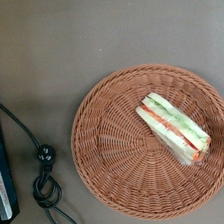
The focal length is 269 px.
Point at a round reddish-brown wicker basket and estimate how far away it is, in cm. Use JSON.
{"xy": [115, 161], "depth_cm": 53.5}
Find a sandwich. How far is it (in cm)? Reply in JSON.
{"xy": [173, 129], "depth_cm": 42.5}
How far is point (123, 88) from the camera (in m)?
0.479
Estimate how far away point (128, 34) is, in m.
0.473
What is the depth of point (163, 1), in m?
0.455
